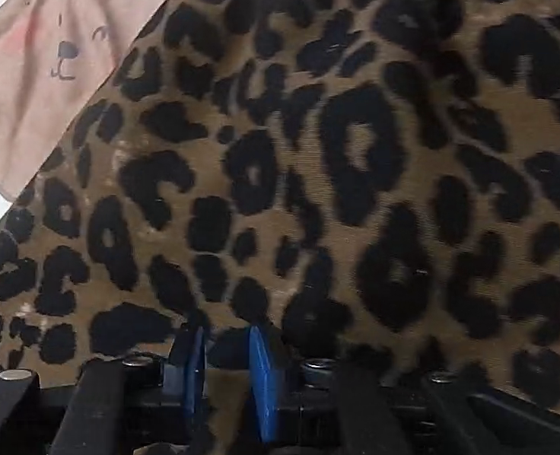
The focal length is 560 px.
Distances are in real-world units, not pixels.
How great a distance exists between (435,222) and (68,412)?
0.324 ft

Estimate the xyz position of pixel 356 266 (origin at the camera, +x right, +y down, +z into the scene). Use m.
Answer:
(0.019, 0.010, 0.143)

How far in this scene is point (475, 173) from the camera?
0.471ft

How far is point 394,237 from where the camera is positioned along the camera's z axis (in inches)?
5.56

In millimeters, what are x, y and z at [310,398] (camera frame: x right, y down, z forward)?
(6, 30, 96)

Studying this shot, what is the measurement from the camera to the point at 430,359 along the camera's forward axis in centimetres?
13.6

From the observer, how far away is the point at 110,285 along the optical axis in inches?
7.40

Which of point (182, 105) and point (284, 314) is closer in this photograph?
point (284, 314)

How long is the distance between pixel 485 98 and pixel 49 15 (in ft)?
0.858

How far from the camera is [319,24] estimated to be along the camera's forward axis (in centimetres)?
17.3

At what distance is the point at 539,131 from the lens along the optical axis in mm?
145

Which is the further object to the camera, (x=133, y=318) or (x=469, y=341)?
(x=133, y=318)

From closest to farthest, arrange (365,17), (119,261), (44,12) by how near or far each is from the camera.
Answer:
(365,17)
(119,261)
(44,12)

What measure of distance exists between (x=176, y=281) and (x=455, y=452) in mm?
124

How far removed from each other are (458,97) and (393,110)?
0.023 m

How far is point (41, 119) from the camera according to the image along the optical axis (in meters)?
0.261

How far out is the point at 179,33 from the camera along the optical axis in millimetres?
193

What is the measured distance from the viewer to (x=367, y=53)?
152 mm

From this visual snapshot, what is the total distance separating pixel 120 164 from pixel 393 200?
0.100 metres

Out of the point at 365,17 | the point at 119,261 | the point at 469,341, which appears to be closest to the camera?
the point at 469,341

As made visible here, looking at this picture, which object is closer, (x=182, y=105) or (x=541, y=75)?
(x=541, y=75)

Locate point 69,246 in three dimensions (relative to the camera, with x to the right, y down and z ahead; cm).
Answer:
(-7.7, 0.8, 19.9)

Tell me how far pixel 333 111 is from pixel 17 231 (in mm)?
138
